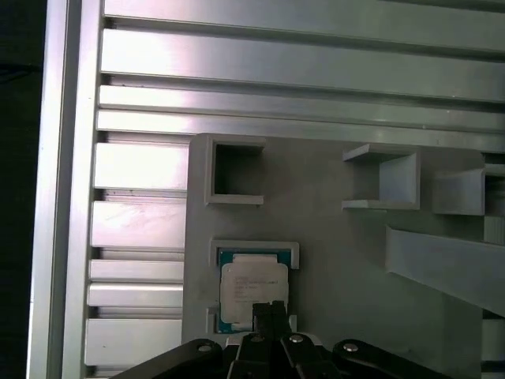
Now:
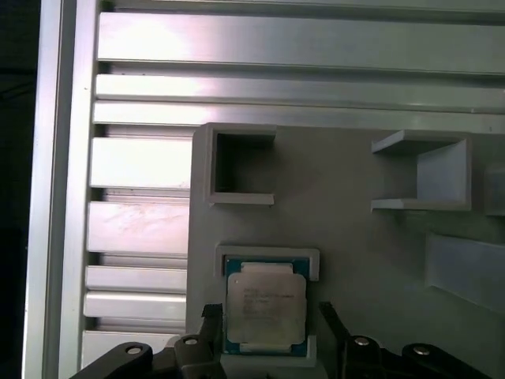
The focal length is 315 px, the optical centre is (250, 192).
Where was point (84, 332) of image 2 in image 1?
[88, 321]
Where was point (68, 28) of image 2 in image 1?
[72, 41]
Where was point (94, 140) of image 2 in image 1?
[97, 145]
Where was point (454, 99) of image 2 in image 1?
[410, 117]
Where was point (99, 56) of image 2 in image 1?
[102, 69]
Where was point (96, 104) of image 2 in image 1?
[99, 113]
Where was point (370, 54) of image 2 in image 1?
[341, 76]
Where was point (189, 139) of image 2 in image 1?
[185, 146]
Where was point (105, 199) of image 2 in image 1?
[106, 199]
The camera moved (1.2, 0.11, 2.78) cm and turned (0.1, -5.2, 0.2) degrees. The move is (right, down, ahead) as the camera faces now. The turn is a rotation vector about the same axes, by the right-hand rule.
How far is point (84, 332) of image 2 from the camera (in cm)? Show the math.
Match in image 1: (88, 321)
Lens distortion: small
With the camera's turn undone = (88, 321) rotated by (-0.1, 5.2, -0.2) degrees = (123, 317)
Parallax in x = 123 − 84 = 39 px
Pixels from centre = 123 − 250 = -127 px
Depth = (focal length × move right − pixels from centre × move ahead) / parallax = (315 × 1.2 − (-127) × 2.78) / 39 = (378 − (-353.06)) / 39 = 731.06 / 39 = 18.7 cm
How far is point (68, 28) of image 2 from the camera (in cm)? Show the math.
Match in image 1: (72, 41)
Lens distortion: small
With the camera's turn undone = (72, 41) rotated by (-0.1, 5.2, -0.2) degrees = (108, 49)
Parallax in x = 108 − 68 = 40 px
Pixels from centre = 108 − 250 = -142 px
Depth = (focal length × move right − pixels from centre × move ahead) / parallax = (315 × 1.2 − (-142) × 2.78) / 40 = (378 − (-394.76)) / 40 = 772.76 / 40 = 19.3 cm
